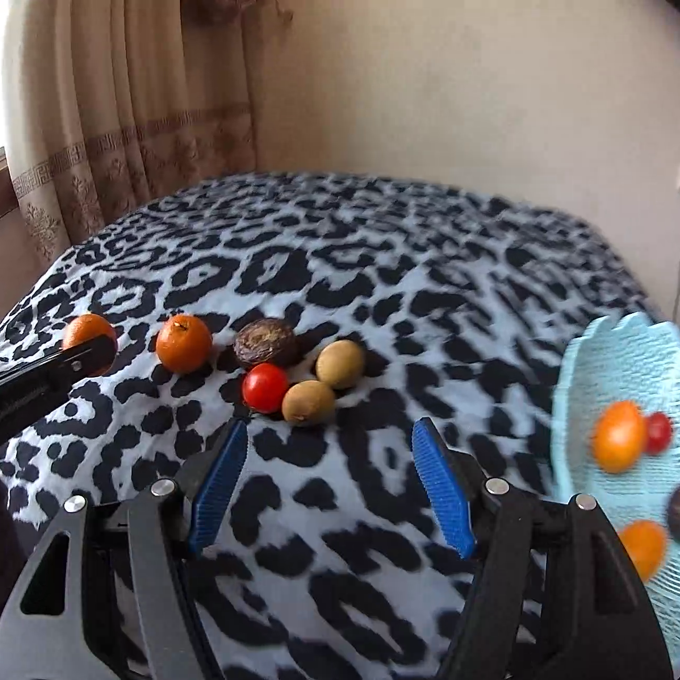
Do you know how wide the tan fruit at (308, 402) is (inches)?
1.1 inches
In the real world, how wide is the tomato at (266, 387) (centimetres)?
2.5 centimetres
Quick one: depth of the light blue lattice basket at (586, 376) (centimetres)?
13.8 centimetres
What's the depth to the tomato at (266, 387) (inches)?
6.7 inches
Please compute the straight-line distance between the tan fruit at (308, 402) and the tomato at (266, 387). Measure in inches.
1.0 inches
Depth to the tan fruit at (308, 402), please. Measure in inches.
6.4 inches
